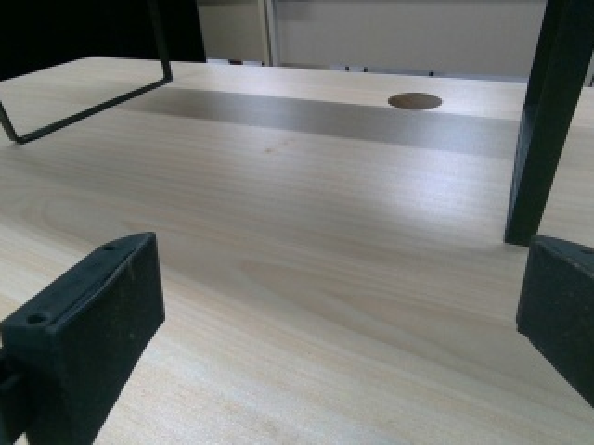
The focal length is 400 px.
Q1. Is the surface at (266, 295) set back farther from the camera than the surface at (260, 186)? (yes/no)
A1. no

Q2. Do you think the surface at (142, 230) or the surface at (375, 340) is closer to the camera?
A2. surface at (375, 340)

Q3. Given 150 millimeters, is the surface at (375, 345) nearer the camera than that? (yes/no)
A3. no

Q4. Give an estimate of the distance between the surface at (375, 345) and the surface at (260, 186). [millimetres] Digits only.
A4. 181

Q5. Please report the distance between the lens and the surface at (450, 340). [millimetres] Digits only.
A5. 202

Q6. Find the depth of the surface at (294, 301). [millimetres] Digits only.
A6. 230

